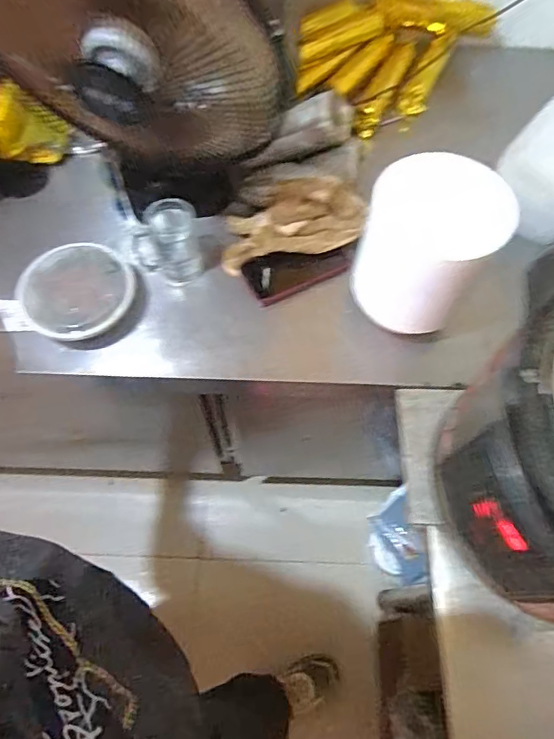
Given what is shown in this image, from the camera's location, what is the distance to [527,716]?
25.27 inches

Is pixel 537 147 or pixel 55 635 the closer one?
pixel 55 635

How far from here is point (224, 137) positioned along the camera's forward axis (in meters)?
0.696

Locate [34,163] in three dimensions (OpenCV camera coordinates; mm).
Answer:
(-412, -350, 852)

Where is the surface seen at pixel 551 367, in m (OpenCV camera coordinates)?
(0.231, -0.002, 0.433)

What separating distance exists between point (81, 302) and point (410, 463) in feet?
1.669

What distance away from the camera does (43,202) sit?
2.785 feet

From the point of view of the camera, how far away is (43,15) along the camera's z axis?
2.365 feet

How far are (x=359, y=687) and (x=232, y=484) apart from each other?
56.2 cm

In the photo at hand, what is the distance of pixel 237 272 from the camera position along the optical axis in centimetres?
79.6

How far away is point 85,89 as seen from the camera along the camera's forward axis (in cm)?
57.2

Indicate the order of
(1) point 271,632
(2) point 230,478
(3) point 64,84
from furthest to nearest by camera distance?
(2) point 230,478 → (1) point 271,632 → (3) point 64,84

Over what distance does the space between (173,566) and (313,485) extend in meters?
0.424

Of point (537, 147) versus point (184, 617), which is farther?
point (184, 617)

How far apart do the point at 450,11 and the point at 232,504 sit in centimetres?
119.3

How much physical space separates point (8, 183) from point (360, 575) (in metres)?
1.154

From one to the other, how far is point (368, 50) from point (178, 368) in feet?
2.238

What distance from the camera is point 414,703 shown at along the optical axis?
867 mm

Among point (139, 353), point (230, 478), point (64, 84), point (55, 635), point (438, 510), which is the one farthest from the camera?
point (230, 478)

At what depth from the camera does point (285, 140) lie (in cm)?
77.8

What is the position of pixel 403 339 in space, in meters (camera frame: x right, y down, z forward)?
(0.192, -0.046, 0.781)

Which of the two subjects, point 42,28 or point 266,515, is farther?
point 266,515

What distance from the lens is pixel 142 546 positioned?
1.339 m
